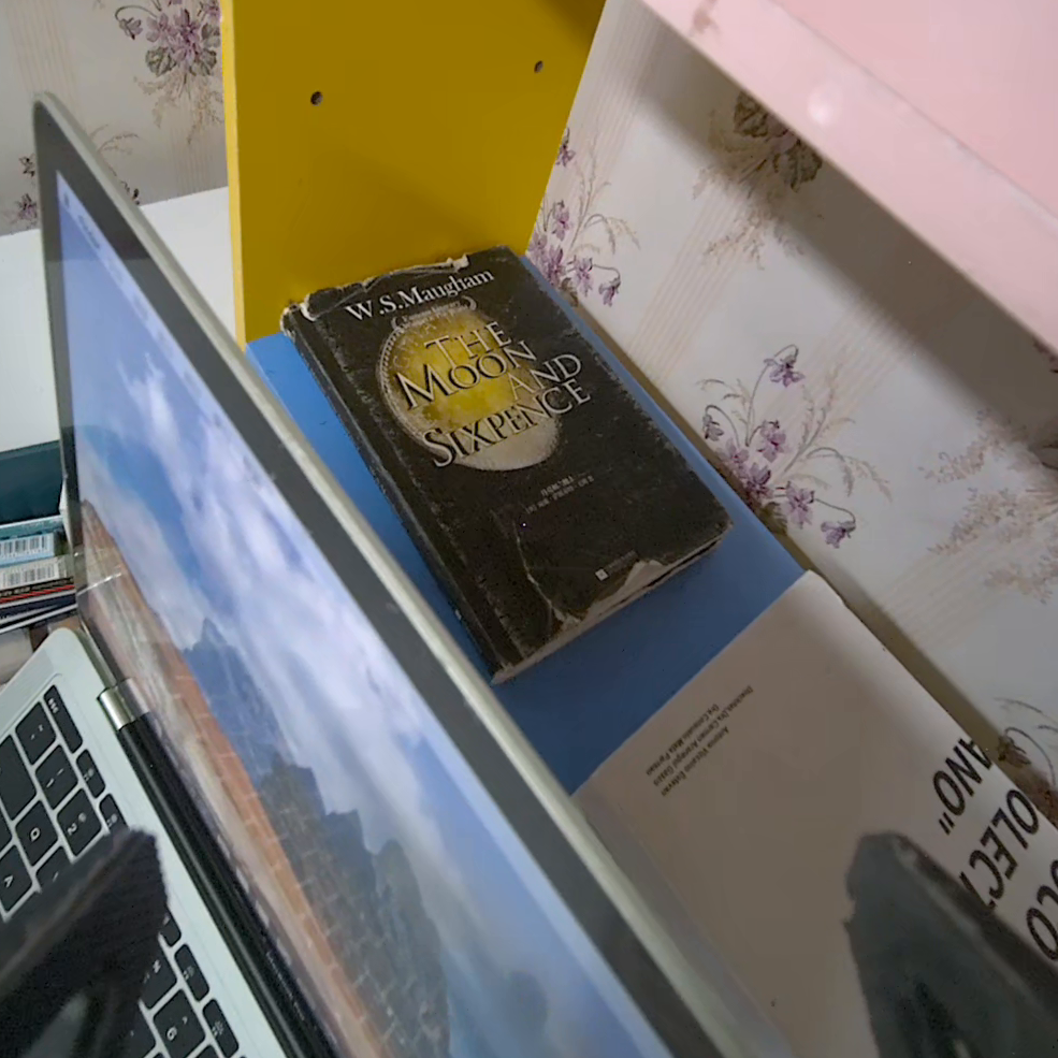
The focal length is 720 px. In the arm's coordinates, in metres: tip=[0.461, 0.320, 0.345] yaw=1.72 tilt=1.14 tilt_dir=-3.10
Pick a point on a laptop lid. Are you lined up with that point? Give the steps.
Laptop lid: at (486, 966)
Where the gripper would land, going straight down: (414, 942)
Gap right in the image ≈ 0.011 m
Gap up in the image ≈ -0.005 m
Image right, in the arm's axes = (cos(yaw), sin(yaw)) = (cos(1.72), sin(1.72)) = (-0.149, 0.989)
Image up, in the arm's axes = (-sin(yaw), cos(yaw)) = (-0.989, -0.149)
Move = gap right × image right + gap up × image up = 0.011 × (-0.149, 0.989) + (-0.005) × (-0.989, -0.149) = (0.003, 0.012) m
New position = tip + move = (0.461, 0.320) + (0.003, 0.012) = (0.464, 0.332) m
Distance to move = √(0.003² + 0.012²) = 0.012 m
Lined up (within 0.02 m)? 0.012 < 0.02, so yes
